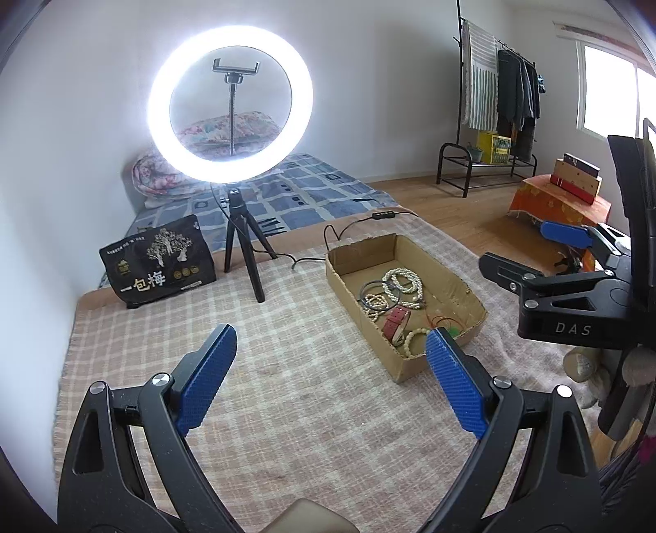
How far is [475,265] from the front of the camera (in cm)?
48.7

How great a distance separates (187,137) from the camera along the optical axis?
86.5 cm

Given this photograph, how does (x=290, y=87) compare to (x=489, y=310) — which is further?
(x=489, y=310)

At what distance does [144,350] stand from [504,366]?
0.592 meters

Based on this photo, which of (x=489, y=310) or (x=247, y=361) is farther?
(x=489, y=310)

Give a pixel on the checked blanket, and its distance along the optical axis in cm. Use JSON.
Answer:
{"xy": [286, 410], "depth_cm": 27.7}

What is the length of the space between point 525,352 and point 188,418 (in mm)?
455

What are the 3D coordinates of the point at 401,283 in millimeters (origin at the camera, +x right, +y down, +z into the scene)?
(136, 46, 461)

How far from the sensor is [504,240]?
1211mm

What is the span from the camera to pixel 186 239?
43.8 centimetres

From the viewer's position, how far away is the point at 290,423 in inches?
10.31

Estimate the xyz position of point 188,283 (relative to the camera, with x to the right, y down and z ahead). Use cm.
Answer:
(-28.6, 5.0, 46.1)

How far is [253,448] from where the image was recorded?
0.756 feet

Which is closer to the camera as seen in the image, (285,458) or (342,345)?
(285,458)

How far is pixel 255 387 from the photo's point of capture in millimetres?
304

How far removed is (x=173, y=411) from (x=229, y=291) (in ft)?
1.422

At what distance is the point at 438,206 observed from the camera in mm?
1580

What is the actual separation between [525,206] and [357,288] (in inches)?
61.72
